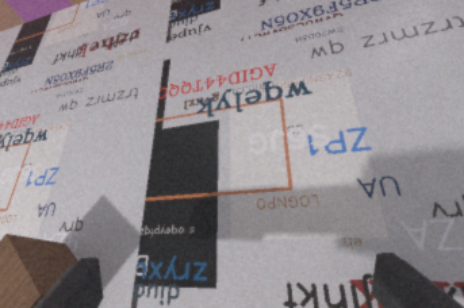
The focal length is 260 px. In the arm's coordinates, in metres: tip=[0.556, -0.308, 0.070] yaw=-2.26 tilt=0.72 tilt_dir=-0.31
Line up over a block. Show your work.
Block: at (0, 297)
Going straight down, the gripper lands at: (249, 276)
Offset right in the picture ≈ -0.103 m
Offset up in the picture ≈ -0.007 m
Picture right, in the arm's axes = (cos(yaw), sin(yaw)) = (cos(-2.26), sin(-2.26)) = (-0.636, -0.772)
Picture up, in the arm's axes = (-sin(yaw), cos(yaw)) = (0.772, -0.636)
Move = offset right * picture right + offset up * picture up = -0.103 * (-0.636, -0.772) + (-0.007) * (0.772, -0.636) = (0.060, 0.084) m
Target = tip + move = (0.556, -0.308) + (0.060, 0.084) = (0.616, -0.224) m
Length of the move = sqrt(0.060^2 + 0.084^2) = 0.103 m
Lined up already (within 0.02 m)? 0.103 >= 0.02, so no
